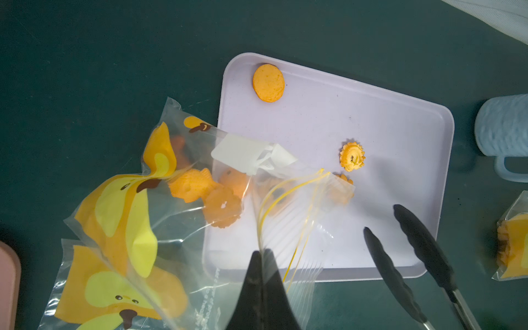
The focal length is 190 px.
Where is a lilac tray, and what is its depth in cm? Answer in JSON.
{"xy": [386, 128], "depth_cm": 28.4}
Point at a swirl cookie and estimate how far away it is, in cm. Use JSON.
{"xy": [351, 156], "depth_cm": 27.0}
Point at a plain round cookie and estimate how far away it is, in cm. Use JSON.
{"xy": [269, 83], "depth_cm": 23.0}
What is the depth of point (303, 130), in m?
0.25
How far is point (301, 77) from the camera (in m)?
0.25
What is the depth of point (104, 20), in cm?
19.2
